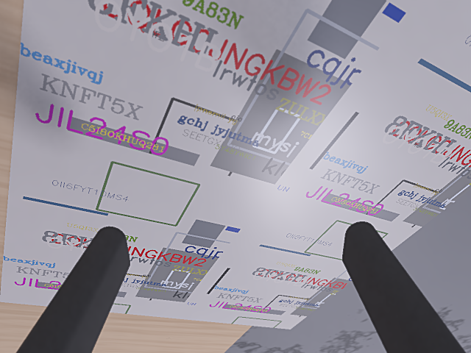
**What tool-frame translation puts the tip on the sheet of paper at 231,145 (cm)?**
About 0.2 centimeters to the left, 2.8 centimeters up and 3.2 centimeters forward.

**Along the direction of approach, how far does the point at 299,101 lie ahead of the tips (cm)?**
2.8 centimeters from the fingertips.

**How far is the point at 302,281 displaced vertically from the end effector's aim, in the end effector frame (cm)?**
8.3 centimeters down in the wrist view.

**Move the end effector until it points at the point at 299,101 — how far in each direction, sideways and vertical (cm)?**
Move the gripper 2.4 centimeters to the right and 4.7 centimeters up.

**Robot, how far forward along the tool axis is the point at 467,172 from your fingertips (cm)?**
Roughly 5.4 centimeters.

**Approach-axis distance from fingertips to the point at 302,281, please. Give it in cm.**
Looks like 8.0 centimeters.

